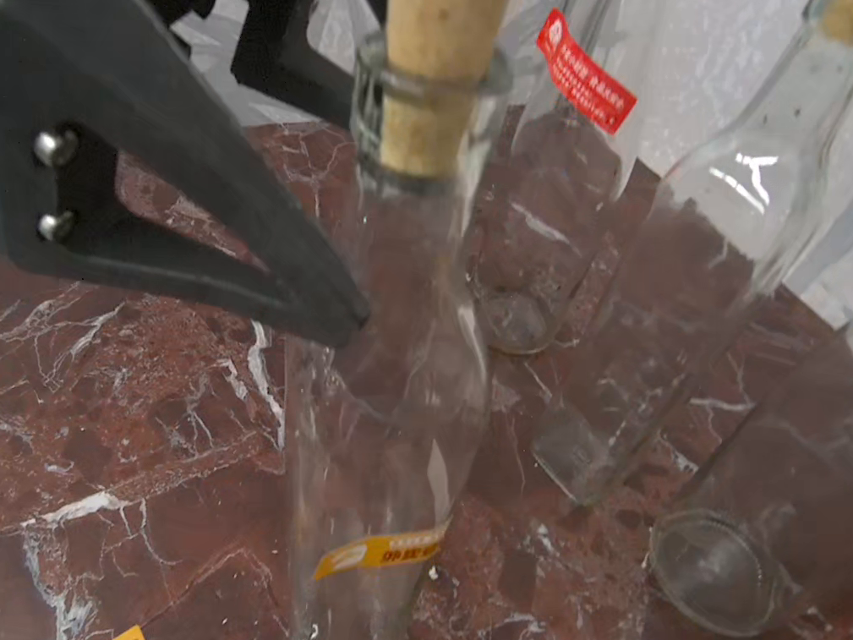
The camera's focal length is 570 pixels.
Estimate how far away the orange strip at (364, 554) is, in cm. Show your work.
Physical size ≈ 4.1 cm
Edges: (318, 563), (441, 541)
Size in the image = sqrt((441 - 318)^2 + (563 - 541)^2) = 125 px
Distance = focal length * physical size / size in the image = 570 * 4.1 / 125 = 18.7 cm
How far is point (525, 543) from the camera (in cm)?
33.1
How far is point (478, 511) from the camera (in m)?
0.341
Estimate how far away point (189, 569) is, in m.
0.303
